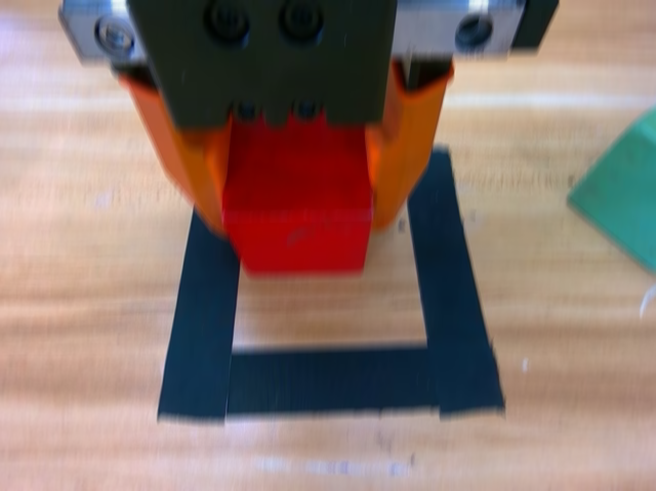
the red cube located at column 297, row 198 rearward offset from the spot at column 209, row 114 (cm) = 2.9
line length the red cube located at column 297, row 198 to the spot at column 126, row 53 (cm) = 5.0
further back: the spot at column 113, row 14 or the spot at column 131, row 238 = spot at column 131, row 238
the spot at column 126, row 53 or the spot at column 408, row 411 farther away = spot at column 408, row 411
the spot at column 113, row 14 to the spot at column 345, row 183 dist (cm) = 6.2
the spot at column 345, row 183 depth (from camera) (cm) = 10.9
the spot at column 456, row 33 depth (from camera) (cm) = 7.6
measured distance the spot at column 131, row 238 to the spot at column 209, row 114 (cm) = 8.7
